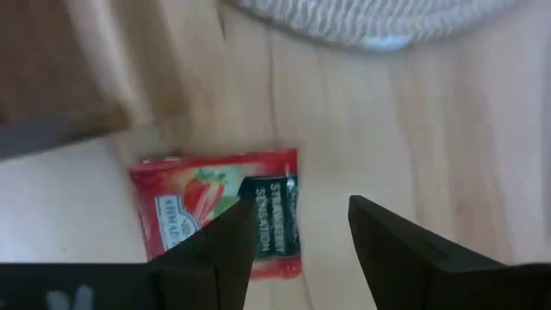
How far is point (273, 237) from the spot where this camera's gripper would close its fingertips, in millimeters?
34

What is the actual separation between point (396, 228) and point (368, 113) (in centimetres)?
6.6

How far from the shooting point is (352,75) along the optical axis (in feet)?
0.403

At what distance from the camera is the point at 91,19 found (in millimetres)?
112

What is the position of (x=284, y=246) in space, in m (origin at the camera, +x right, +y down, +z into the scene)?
(0.004, 0.044, 0.136)

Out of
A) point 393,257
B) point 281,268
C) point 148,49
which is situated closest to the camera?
point 393,257

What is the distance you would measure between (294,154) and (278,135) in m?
0.011

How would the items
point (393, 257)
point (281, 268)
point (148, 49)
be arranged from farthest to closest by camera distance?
point (281, 268) > point (148, 49) > point (393, 257)

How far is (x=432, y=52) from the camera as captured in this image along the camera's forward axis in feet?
0.396

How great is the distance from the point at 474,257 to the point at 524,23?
117mm

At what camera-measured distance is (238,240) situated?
0.250 feet

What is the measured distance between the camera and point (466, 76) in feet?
0.407

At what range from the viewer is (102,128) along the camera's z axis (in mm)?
121

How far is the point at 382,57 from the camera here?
0.395 feet

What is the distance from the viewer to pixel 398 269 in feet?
0.235

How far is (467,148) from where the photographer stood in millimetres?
133

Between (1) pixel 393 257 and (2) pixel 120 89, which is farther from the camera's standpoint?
(2) pixel 120 89

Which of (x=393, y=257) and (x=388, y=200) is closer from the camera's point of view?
(x=393, y=257)

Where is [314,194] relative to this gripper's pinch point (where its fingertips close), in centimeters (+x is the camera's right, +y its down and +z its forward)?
(0.8, 0.0, 2.8)

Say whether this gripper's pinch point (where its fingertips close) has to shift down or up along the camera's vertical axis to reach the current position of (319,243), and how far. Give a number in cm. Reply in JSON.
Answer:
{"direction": "down", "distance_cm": 2.6}

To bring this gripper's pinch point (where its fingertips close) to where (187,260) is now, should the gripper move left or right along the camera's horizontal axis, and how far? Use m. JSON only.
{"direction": "left", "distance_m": 0.029}

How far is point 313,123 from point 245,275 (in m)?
0.072

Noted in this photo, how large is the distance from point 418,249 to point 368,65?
0.277ft

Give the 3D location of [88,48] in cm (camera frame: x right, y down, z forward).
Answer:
(-7.8, -4.5, 11.5)

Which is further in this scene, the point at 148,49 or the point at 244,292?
the point at 148,49

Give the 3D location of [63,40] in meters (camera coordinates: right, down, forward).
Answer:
(-0.087, -0.047, 0.113)

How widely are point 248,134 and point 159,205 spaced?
5.2 centimetres
